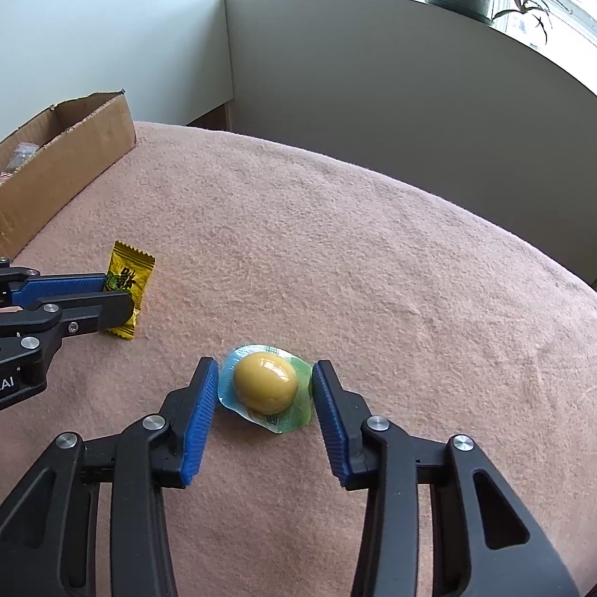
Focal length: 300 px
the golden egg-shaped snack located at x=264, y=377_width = 1.0 in
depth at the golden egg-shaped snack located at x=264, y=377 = 4.3 in
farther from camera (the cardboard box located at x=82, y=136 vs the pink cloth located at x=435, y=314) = The cardboard box
